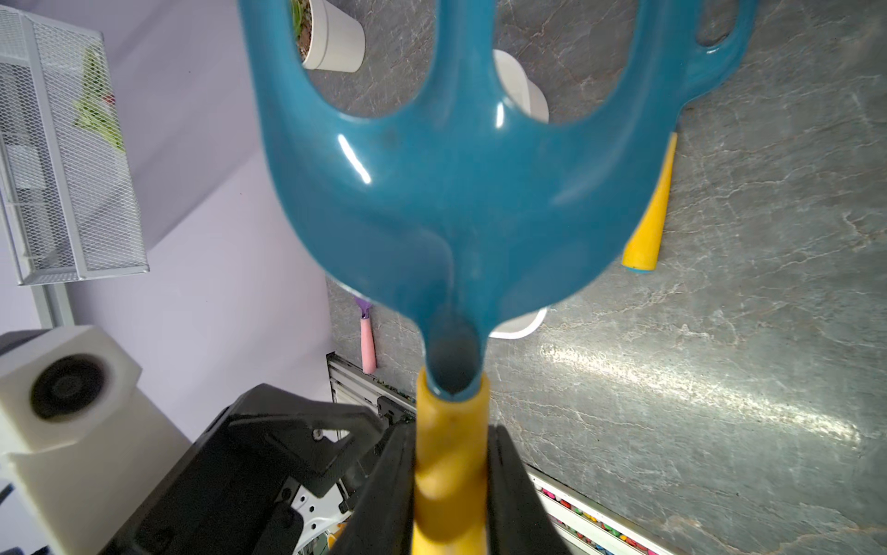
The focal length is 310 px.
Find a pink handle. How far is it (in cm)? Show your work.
Pixel: (367, 348)
Opposite edges: (367, 317), (369, 373)
Size in pixels = sqrt((369 - 367)^2 + (373 - 317)^2) = 56 px
True size ≈ 9.8 cm
Depth = focal length * true size / size in pixels = 310 * 9.8 / 56 = 54.2 cm
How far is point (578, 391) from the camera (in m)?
0.33
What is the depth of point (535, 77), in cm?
30.6
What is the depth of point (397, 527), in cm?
6.2
